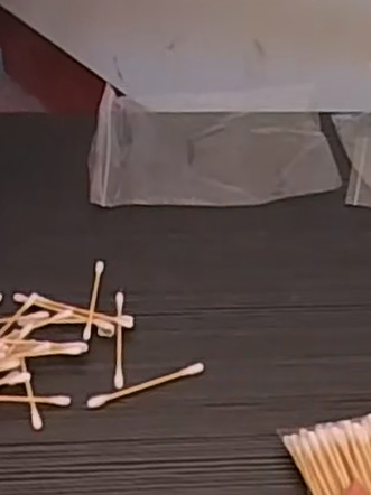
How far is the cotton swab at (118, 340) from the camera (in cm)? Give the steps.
Opposite edges: (119, 291), (118, 389)
Physical span ≈ 6.1 cm
Span in pixels = sqrt((119 - 118)^2 + (389 - 291)^2) = 98 px
Focal length ≈ 750 px
Distance from the camera = focal length * physical span / span in pixels = 750 * 6.1 / 98 = 46.7 cm
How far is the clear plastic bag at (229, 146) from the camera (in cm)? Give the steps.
Opposite edges: (88, 159), (335, 159)
Physical span ≈ 19.0 cm
Span in pixels = 335 - 88 = 247 px
Distance from the camera = focal length * physical span / span in pixels = 750 * 19.0 / 247 = 57.7 cm
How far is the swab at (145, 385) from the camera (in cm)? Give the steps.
Opposite edges: (85, 405), (204, 365)
Physical span ≈ 7.4 cm
Span in pixels = sqrt((204 - 85)^2 + (405 - 365)^2) = 126 px
Distance from the camera = focal length * physical span / span in pixels = 750 * 7.4 / 126 = 44.0 cm
